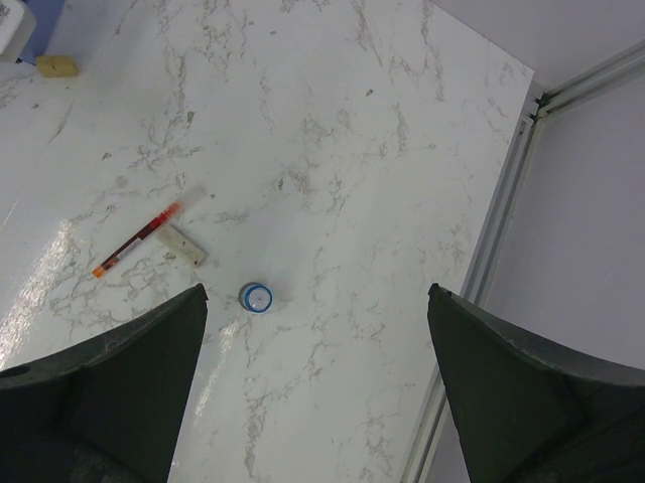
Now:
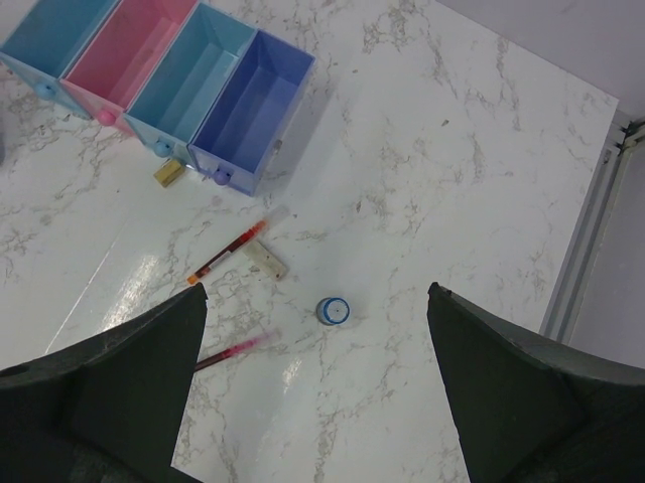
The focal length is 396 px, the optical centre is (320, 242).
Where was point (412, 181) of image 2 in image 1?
[336, 155]
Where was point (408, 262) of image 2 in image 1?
[333, 240]
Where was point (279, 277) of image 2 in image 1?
[198, 263]
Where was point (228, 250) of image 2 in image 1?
[138, 237]
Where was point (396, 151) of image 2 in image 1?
[319, 123]
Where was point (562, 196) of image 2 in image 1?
[481, 168]
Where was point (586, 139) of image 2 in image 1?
[504, 110]
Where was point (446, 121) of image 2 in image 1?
[371, 90]
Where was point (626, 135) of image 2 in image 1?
[539, 106]
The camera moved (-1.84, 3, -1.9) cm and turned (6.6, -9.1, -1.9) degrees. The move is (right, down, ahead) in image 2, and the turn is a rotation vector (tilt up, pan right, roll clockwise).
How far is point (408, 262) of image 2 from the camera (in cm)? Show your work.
Same point in image 1: (333, 240)
Lens distortion: small
With the camera's turn undone = (333, 240) rotated by (-6.6, 9.1, 1.9) degrees = (396, 288)
Disparity in y = 288 - 262 = 26 px
Pixels from centre = 288 - 242 = 46 px
Depth = (focal length * move down - pixels from centre * move ahead) / disparity = (396 * 3 - 46 * (-1.9)) / 26 = (1188 - (-87.4)) / 26 = 1275.4 / 26 = 49.1 cm
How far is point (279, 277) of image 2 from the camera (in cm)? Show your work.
Same point in image 1: (198, 263)
Lens distortion: small
With the camera's turn undone = (198, 263) rotated by (-6.6, 9.1, 1.9) degrees = (262, 305)
Disparity in y = 305 - 277 = 28 px
Pixels from centre = 305 - 242 = 63 px
Depth = (focal length * move down - pixels from centre * move ahead) / disparity = (396 * 3 - 63 * (-1.9)) / 28 = (1188 - (-119.7)) / 28 = 1307.7 / 28 = 46.7 cm
